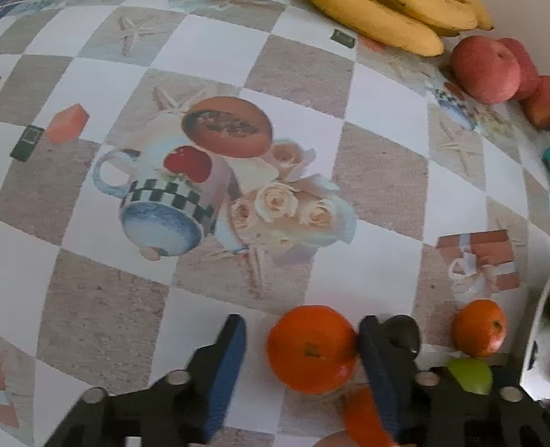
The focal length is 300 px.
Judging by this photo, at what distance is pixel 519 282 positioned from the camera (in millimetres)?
179

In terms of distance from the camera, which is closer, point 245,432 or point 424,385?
point 424,385

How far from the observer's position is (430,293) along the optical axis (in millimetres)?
157

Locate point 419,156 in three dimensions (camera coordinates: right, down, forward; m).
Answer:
(0.097, -0.047, 0.181)

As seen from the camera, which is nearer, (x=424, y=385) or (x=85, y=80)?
(x=424, y=385)

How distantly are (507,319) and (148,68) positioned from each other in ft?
1.031

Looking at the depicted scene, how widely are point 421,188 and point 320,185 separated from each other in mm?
71

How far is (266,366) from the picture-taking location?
130 millimetres

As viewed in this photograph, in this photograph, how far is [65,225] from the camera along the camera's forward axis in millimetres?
128

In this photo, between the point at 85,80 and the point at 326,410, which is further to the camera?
the point at 85,80

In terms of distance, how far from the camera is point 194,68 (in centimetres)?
16.6

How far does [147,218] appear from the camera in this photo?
0.138m

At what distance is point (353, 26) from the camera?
8.04 inches

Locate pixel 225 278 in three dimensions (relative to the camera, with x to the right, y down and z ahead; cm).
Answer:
(-2.4, 2.6, 13.8)

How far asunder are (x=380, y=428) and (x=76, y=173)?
200 millimetres

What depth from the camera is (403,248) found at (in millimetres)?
161

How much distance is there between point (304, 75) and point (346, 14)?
0.282ft

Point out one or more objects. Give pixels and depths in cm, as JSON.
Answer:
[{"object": "big orange", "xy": [311, 349], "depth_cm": 11.0}]
